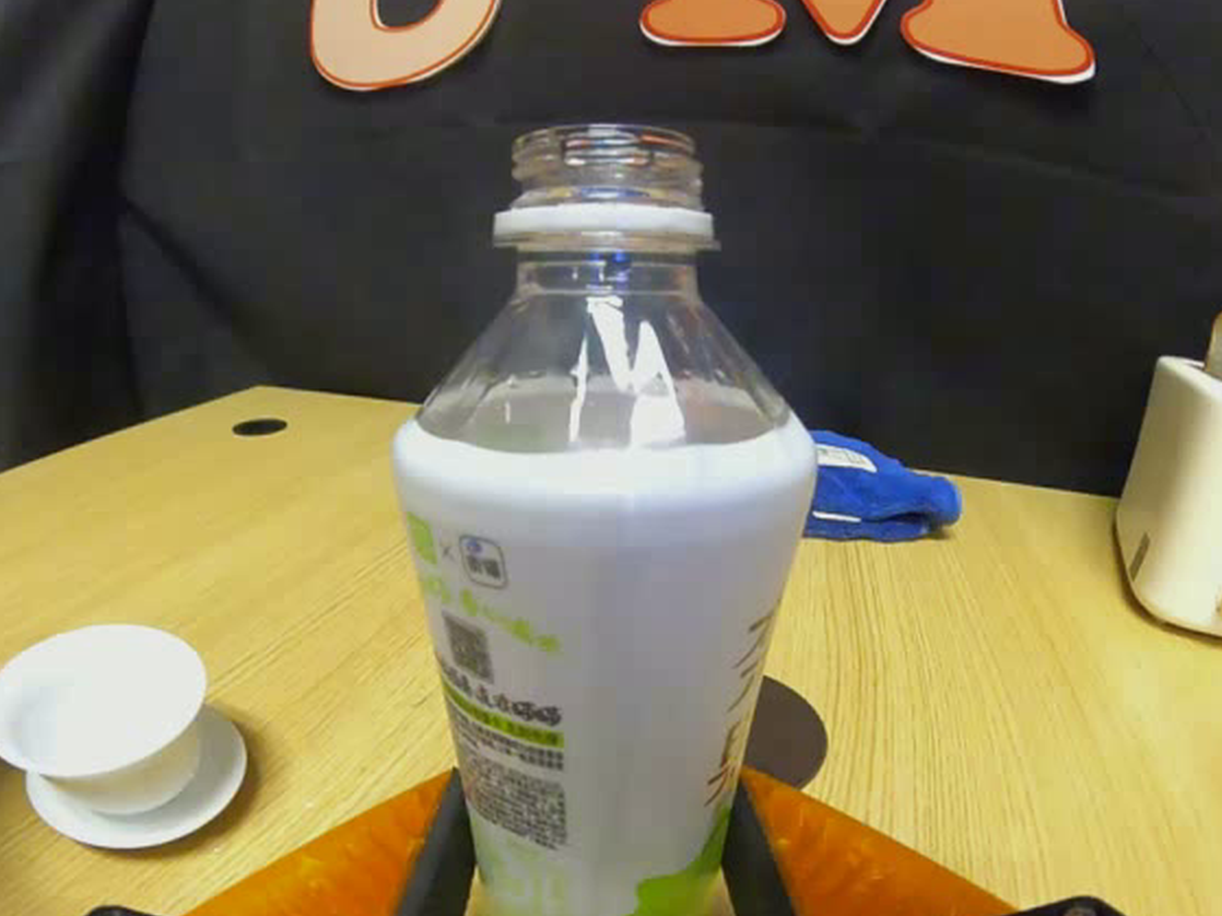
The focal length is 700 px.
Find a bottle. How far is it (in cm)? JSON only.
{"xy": [606, 451], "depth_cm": 7.7}
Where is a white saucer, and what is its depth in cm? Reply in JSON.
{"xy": [189, 812], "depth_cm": 18.4}
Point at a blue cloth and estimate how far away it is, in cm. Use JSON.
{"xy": [888, 499], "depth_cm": 43.6}
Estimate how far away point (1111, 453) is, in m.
0.450
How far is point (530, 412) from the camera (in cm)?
8.1
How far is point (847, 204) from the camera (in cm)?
45.4
